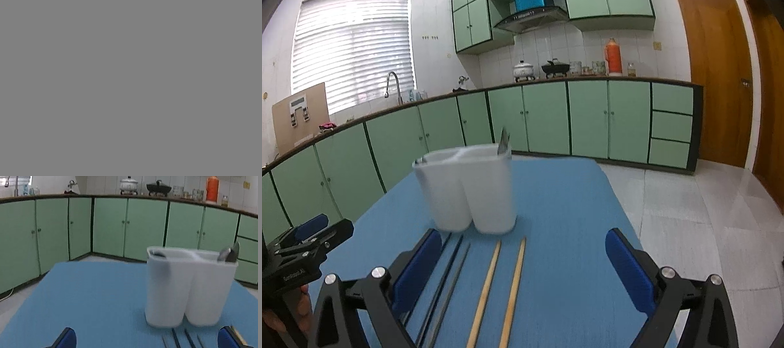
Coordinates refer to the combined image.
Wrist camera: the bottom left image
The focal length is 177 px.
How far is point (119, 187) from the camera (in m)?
2.281
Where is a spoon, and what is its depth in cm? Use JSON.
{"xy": [231, 256], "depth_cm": 28.5}
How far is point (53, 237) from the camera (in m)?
1.479
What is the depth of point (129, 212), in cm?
184.3
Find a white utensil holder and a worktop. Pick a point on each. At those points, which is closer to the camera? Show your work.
White utensil holder: pixel (187, 289), depth ≈ 26.9 cm
Worktop: pixel (89, 312), depth ≈ 31.1 cm
Compare the depths: 26.9 < 31.1
Answer: white utensil holder
